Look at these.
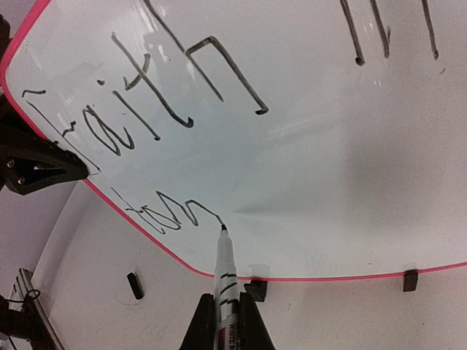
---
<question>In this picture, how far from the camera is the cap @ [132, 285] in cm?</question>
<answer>33.1 cm</answer>
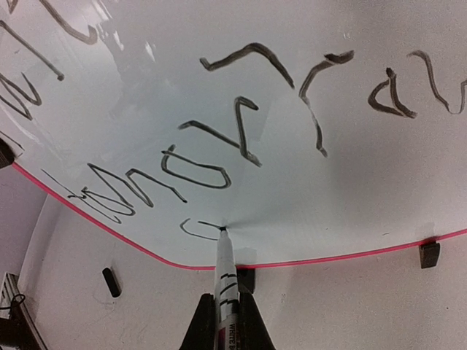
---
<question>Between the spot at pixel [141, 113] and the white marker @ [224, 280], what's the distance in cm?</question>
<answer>7.3 cm</answer>
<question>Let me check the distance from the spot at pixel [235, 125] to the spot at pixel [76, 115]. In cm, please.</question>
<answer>6.0 cm</answer>
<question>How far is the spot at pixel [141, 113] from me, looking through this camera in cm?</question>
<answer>8.0 cm</answer>
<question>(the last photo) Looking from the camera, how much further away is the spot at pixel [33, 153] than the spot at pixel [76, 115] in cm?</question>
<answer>2.3 cm</answer>
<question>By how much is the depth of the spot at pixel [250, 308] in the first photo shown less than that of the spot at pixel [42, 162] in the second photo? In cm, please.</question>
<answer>3.4 cm</answer>
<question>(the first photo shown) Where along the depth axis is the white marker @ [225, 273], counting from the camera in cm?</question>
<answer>10.5 cm</answer>
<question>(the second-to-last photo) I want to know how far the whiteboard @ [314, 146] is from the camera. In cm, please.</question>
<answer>10.3 cm</answer>
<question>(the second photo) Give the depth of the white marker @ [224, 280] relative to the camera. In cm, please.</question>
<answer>9.8 cm</answer>
